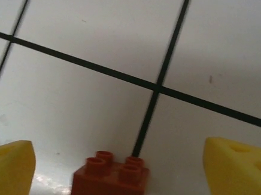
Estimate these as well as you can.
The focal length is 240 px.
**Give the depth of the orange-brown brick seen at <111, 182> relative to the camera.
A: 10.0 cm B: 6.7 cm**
A

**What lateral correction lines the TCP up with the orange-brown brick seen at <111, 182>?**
0.3 cm to the left

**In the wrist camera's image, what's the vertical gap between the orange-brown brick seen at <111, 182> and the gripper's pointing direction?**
1.7 cm down

